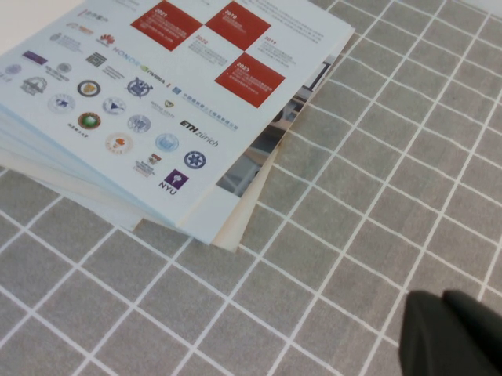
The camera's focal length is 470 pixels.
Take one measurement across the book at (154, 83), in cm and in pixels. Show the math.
Real size ≈ 22.5 cm
Endpoints: (45, 27), (276, 146)
Size in pixels = √((276 - 45)² + (146 - 27)²) = 260 px
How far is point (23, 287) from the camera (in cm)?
30.8
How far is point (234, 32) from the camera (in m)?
0.444
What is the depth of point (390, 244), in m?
0.358
